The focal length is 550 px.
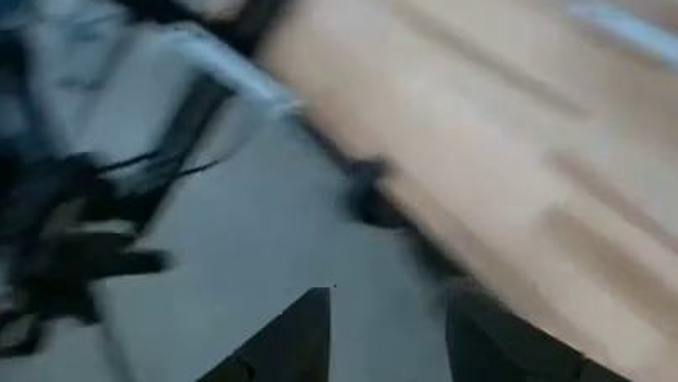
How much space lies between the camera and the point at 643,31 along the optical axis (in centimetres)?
38.5

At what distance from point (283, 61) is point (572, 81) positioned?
0.326m

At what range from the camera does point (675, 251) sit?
0.337 m

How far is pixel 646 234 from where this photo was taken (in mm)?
350

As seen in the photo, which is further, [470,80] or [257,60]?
[257,60]

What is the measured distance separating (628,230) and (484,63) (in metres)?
0.179

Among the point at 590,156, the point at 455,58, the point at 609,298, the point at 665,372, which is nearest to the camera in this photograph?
the point at 665,372

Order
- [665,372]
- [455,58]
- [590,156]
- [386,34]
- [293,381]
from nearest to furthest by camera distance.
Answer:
[293,381], [665,372], [590,156], [455,58], [386,34]

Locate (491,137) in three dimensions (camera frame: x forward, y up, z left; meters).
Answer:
(0.438, 0.042, -0.120)

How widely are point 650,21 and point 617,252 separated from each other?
0.534 ft

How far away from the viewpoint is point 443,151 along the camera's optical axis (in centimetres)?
46.2

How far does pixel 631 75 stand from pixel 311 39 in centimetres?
33.0

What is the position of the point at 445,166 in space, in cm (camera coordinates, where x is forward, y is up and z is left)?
(45.8, 2.0, -8.8)

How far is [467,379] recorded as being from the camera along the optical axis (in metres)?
0.091

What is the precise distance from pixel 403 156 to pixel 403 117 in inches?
1.46

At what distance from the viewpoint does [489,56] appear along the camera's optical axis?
0.457 meters

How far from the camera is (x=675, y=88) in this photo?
362 millimetres

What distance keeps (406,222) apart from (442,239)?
0.038 m

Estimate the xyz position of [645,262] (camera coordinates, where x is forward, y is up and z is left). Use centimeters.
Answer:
(34.6, -4.6, -19.4)

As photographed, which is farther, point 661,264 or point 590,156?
point 590,156

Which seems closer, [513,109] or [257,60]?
[513,109]

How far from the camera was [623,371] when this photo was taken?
338 millimetres

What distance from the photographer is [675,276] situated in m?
0.334
